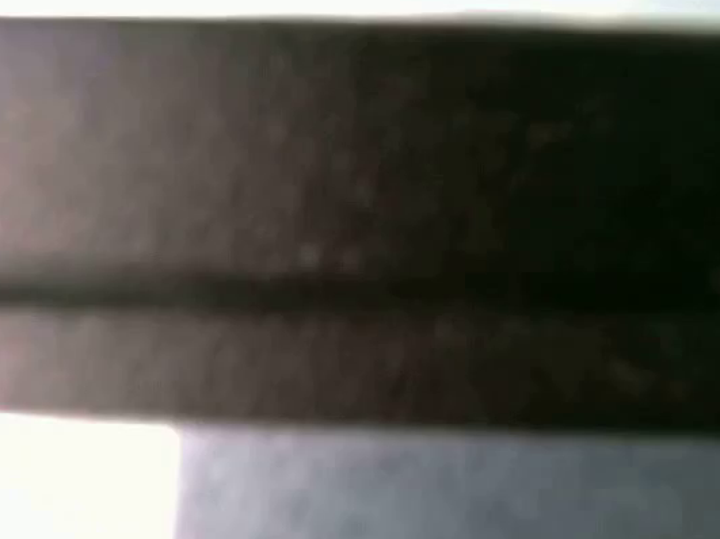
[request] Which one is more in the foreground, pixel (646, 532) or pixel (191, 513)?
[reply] pixel (191, 513)
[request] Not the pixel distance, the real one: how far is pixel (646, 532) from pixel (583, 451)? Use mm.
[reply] 32 millimetres
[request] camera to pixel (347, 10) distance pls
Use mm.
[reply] 193 millimetres
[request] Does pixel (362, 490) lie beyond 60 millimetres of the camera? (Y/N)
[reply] Y
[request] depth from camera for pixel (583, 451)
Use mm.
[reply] 157 millimetres
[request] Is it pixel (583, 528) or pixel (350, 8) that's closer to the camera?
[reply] pixel (583, 528)
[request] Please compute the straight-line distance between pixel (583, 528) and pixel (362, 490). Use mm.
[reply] 77 millimetres
